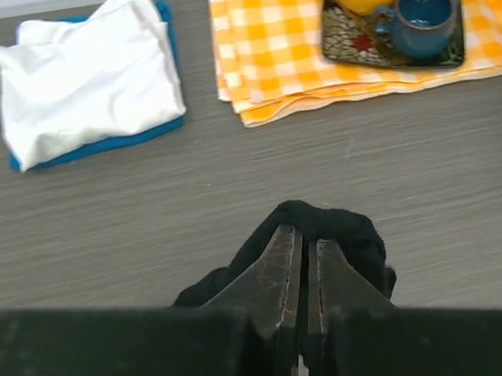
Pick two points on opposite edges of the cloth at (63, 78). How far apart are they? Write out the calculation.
Real size ≈ 20.4 cm
Edges: (0, 96), (169, 49)
Apparent size = √((169 − 0)² + (96 − 49)²) = 175 px
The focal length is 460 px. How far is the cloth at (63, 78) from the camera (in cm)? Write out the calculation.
Depth = focal length × real size ÷ apparent size = 460 × 20.4 ÷ 175 = 53.6 cm
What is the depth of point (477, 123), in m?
0.584
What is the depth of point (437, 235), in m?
0.523
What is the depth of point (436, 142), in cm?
57.3
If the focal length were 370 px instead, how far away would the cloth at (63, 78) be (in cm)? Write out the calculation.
Depth = focal length × real size ÷ apparent size = 370 × 20.4 ÷ 175 = 43.1 cm
